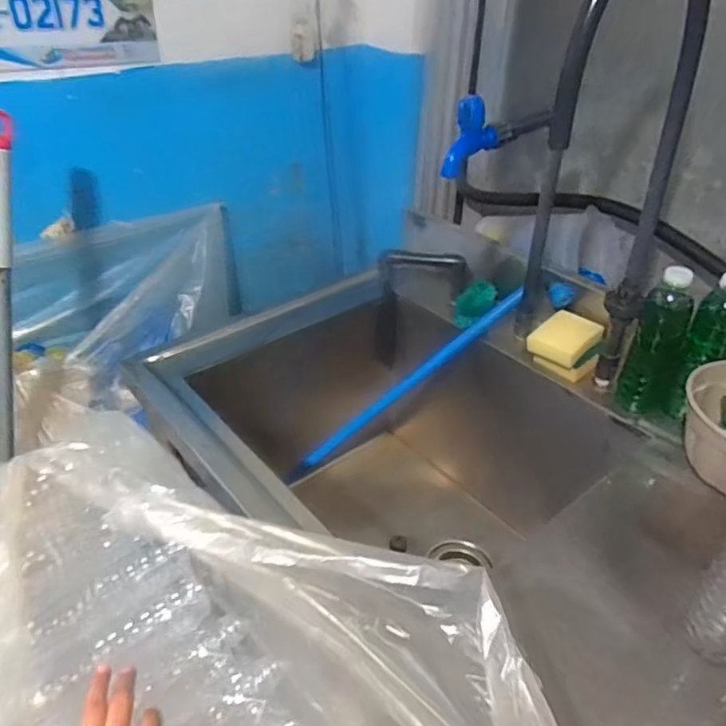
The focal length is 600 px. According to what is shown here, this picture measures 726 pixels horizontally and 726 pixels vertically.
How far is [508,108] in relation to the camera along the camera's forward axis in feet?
3.641

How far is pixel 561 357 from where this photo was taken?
87.4cm

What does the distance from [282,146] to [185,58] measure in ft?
0.698

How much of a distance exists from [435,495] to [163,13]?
38.63 inches

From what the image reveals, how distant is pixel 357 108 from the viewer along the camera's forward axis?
115.0 cm

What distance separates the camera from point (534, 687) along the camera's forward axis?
422 mm

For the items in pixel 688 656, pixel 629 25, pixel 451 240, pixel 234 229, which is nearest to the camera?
pixel 688 656

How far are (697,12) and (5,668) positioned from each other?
85.2cm

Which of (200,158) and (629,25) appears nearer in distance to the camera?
(629,25)

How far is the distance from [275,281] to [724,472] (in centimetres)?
85.3

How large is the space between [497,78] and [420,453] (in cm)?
73.9

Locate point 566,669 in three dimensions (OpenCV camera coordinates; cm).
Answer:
(18.8, 28.3, 55.7)

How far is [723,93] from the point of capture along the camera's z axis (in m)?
0.801

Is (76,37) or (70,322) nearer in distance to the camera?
(76,37)

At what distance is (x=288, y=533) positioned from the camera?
0.501 meters

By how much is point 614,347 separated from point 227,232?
736 millimetres

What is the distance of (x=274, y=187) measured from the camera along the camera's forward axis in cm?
115.8

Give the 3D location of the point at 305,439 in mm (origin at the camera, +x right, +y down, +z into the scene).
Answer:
(-115, 154, 1219)

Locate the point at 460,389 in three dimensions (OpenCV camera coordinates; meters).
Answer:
(0.178, 0.049, 1.101)

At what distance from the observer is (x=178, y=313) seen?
41.88 inches

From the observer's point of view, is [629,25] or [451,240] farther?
[451,240]

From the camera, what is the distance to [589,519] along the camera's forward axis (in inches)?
27.19

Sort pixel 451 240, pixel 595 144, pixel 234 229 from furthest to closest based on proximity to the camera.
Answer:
pixel 234 229 > pixel 451 240 > pixel 595 144
